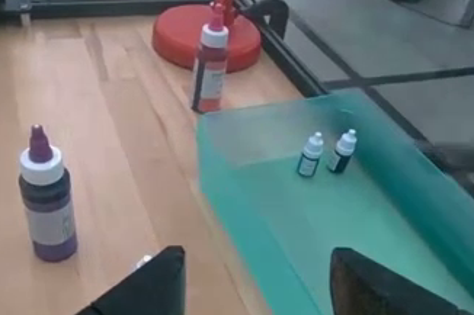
Which one's further back, the small whitish bottle seen at x=340, y=156 or the purple bottle seen at x=44, y=174? The small whitish bottle.
the purple bottle seen at x=44, y=174 broader than 0.7 inches
(yes/no) Yes.
